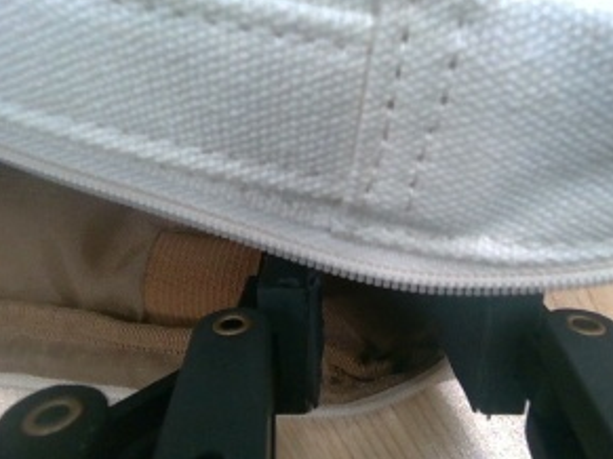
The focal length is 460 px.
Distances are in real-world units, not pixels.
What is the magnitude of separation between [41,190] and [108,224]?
0.018 meters

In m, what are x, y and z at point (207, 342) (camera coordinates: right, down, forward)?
(-0.014, 0.016, 0.065)

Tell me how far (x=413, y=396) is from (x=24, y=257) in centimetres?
10.1

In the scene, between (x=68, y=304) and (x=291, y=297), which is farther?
(x=68, y=304)

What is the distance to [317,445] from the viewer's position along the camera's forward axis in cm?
10.8

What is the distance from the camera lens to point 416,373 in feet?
0.352

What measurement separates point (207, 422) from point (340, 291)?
4.7cm

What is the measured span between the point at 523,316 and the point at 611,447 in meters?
0.026

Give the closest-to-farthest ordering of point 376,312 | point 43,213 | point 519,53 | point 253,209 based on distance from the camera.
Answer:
point 519,53 < point 253,209 < point 376,312 < point 43,213

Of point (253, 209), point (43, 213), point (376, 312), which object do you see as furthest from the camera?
point (43, 213)

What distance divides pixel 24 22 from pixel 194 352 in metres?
0.046

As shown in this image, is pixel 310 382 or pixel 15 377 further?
pixel 15 377

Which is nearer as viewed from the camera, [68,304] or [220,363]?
[220,363]

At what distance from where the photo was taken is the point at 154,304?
3.71 inches

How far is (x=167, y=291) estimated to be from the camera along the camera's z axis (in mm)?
94

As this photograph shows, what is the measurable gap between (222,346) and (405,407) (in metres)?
0.064

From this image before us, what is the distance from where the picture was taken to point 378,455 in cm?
10.6

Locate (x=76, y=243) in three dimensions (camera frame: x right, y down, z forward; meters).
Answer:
(-0.055, 0.003, 0.114)

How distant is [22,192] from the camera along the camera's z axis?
0.384 feet

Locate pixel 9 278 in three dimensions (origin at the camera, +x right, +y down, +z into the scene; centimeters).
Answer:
(-7.2, 1.2, 11.6)

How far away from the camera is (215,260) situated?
9.2 cm

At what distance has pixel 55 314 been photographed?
10.4 cm

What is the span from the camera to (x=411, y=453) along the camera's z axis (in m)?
0.106
